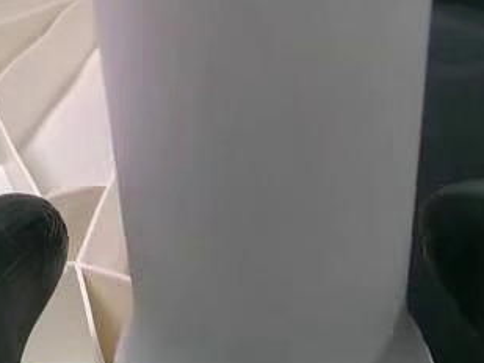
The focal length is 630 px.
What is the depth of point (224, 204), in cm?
6.7
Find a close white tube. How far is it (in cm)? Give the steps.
Position in the image: (292, 282)
Edges: (116, 159), (415, 159)
Span in the image = 415 - 116 = 299 px
True span ~ 3.3 cm
Distance = focal length * true span / span in the image = 630 * 3.3 / 299 = 7.0 cm
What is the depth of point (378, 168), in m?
0.064
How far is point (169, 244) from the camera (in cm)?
7.2
